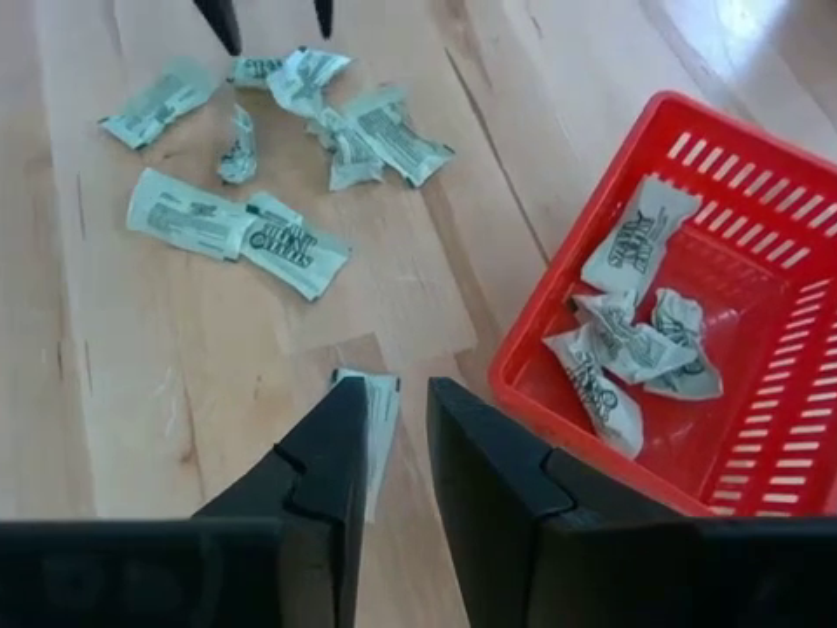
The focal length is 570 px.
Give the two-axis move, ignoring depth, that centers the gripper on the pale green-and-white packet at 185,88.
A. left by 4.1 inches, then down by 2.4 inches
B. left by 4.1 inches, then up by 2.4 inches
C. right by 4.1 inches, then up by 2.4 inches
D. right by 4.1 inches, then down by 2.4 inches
B
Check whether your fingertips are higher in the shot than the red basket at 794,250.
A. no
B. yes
A
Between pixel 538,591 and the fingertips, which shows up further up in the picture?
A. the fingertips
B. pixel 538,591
A
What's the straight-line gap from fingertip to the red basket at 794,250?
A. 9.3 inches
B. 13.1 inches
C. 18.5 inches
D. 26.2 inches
A
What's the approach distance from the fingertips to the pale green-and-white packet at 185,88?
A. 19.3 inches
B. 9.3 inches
B
